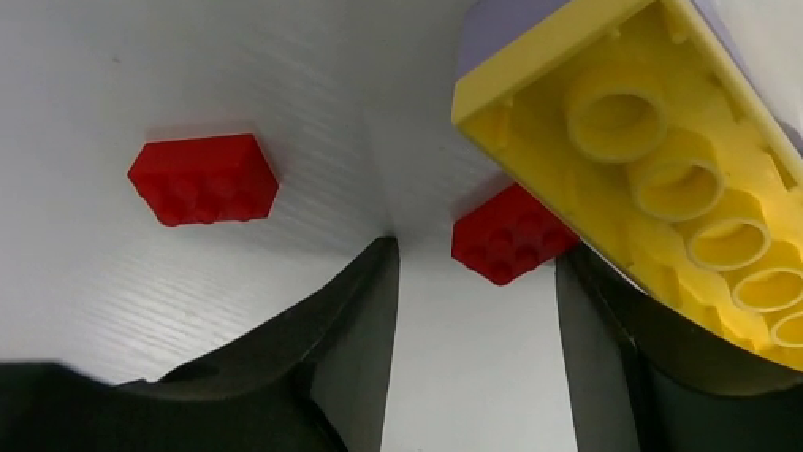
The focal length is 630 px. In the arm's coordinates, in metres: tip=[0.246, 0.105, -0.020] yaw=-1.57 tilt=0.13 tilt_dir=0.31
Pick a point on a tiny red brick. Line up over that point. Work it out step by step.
Tiny red brick: at (208, 180)
Going straight down, the gripper lands at: (476, 245)
Error right in the picture ≈ -0.053 m
Error up in the picture ≈ 0.029 m
Picture right, in the arm's axes = (cos(yaw), sin(yaw)) = (cos(-1.57), sin(-1.57)) = (0.001, -1.000)
Picture up, in the arm's axes = (-sin(yaw), cos(yaw)) = (1.000, 0.001)
Move = error right * picture right + error up * picture up = -0.053 * (0.001, -1.000) + 0.029 * (1.000, 0.001) = (0.029, 0.053) m
Goal = tip + move = (0.246, 0.105) + (0.029, 0.053) = (0.275, 0.158) m
Distance to move = sqrt(0.029^2 + 0.053^2) = 0.060 m
Lined up before moving (within 0.02 m)? 0.060 >= 0.02, so no
